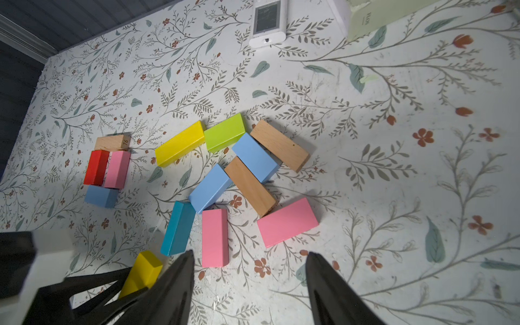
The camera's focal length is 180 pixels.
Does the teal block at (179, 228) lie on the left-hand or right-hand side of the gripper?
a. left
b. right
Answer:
a
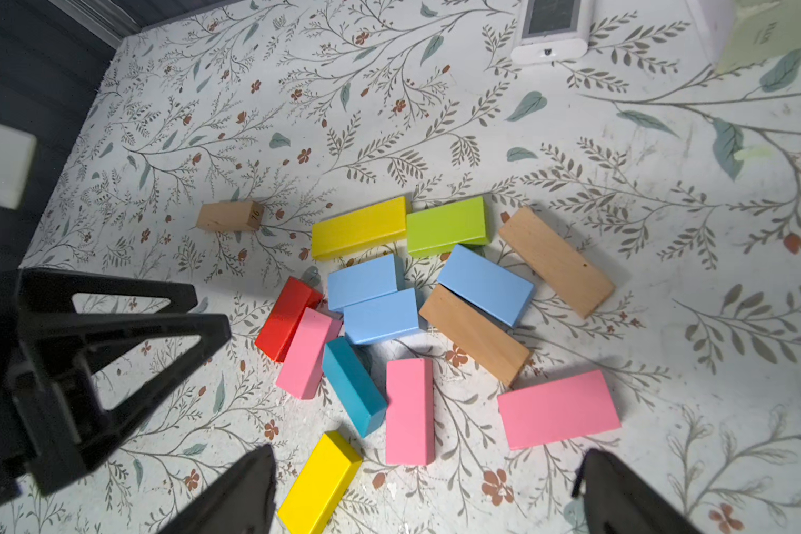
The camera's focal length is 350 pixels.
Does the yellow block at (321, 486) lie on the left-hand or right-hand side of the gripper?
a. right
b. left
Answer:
b
